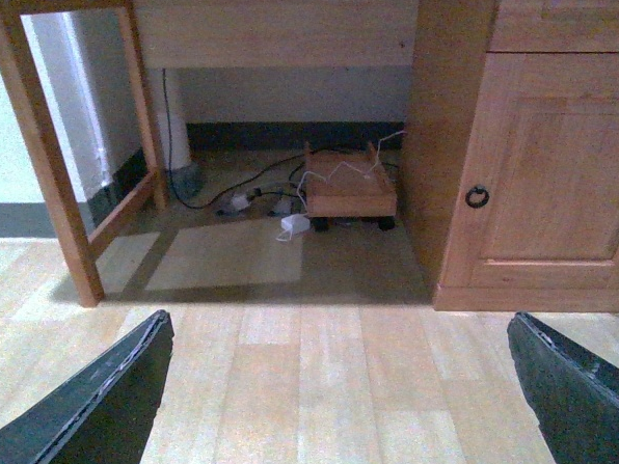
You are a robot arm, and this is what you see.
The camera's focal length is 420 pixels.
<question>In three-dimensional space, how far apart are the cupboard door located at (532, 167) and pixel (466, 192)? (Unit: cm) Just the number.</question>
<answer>12.2</answer>
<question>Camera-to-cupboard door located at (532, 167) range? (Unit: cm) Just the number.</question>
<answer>75.6</answer>
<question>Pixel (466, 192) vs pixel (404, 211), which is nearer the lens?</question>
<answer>pixel (466, 192)</answer>
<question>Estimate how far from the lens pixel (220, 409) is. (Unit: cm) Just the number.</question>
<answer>70.1</answer>
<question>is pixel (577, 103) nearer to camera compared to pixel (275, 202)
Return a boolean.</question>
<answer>True</answer>
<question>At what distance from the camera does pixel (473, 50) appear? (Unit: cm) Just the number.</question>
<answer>72.2</answer>
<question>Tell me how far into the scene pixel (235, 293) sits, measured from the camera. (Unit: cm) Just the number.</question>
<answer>96.7</answer>
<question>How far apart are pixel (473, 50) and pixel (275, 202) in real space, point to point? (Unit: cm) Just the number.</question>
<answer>78.2</answer>
